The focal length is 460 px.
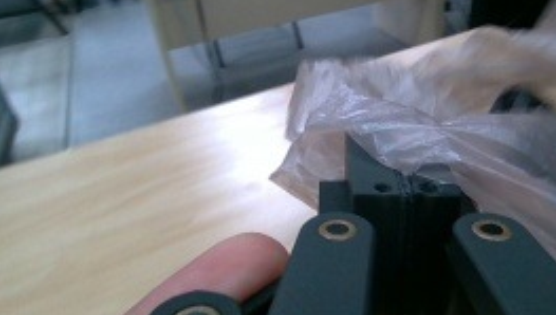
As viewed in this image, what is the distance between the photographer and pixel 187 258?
36.4 cm

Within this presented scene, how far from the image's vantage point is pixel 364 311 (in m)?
0.06

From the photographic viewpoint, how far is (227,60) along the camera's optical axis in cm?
232.6

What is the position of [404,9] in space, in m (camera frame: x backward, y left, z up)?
(-2.118, -0.614, 0.718)

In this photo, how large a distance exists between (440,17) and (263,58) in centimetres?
88.7

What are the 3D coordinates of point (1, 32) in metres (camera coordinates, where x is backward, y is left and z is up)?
(-3.325, 1.857, 0.854)

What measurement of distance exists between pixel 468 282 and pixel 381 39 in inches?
92.98

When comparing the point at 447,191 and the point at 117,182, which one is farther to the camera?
the point at 117,182

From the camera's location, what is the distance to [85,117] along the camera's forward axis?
2037mm

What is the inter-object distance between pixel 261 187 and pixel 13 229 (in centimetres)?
21.2

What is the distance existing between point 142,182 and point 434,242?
401 mm

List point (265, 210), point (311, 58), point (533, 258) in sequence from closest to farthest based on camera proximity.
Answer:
point (533, 258) < point (265, 210) < point (311, 58)

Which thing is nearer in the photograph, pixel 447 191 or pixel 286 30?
pixel 447 191

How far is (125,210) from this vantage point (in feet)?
1.39

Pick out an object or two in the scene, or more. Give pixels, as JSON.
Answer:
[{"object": "bag film", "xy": [394, 130]}]

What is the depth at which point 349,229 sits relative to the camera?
0.07 meters

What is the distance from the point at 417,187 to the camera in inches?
3.31

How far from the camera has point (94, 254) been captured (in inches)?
15.15
